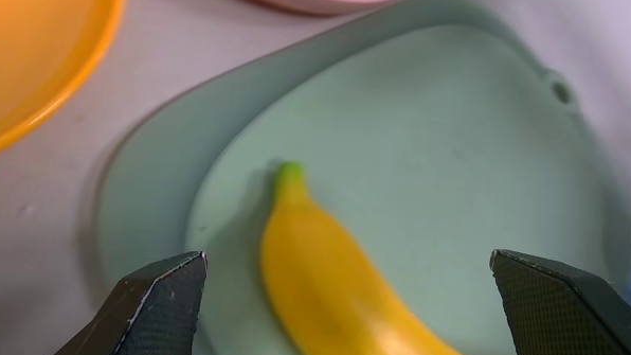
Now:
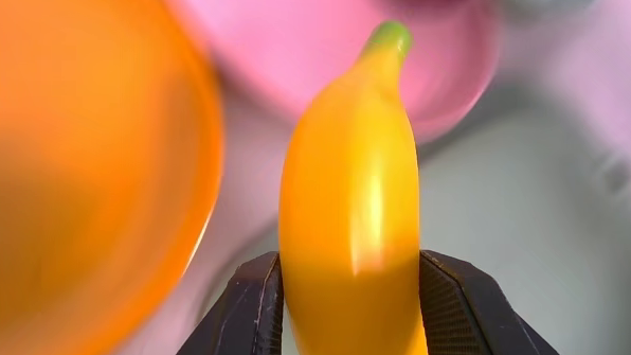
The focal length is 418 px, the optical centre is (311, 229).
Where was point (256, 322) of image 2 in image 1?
on the gripper
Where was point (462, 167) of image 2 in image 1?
[412, 70]
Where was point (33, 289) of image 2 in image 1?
out of view
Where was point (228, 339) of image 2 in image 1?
on the gripper
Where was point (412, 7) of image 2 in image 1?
out of view
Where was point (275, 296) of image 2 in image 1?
on the gripper
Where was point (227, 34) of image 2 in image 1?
out of view
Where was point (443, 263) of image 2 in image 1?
on the gripper
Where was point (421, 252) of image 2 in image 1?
on the gripper
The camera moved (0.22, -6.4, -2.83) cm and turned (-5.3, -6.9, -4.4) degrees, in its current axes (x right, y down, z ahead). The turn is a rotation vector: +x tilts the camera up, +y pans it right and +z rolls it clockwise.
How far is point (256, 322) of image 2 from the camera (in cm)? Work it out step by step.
Same point in image 1: it moves with the camera, so can't triangulate
Depth ≈ 7.1 cm
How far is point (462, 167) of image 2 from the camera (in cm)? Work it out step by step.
Same point in image 1: (412, 70)
Lens distortion: small
With the camera's turn undone = (412, 70) rotated by (5.3, 6.9, 4.4) degrees = (487, 27)
Disparity in y = 27 - 167 = -140 px
Pixels from centre = 27 - 229 = -202 px
Depth = (focal length × move down - pixels from centre × move ahead) / disparity = (418 × (-6.4) - (-202) × (-2.83)) / (-140) = (-2675.2 - 571.66) / (-140) = -3246.86 / (-140) = 23.2 cm
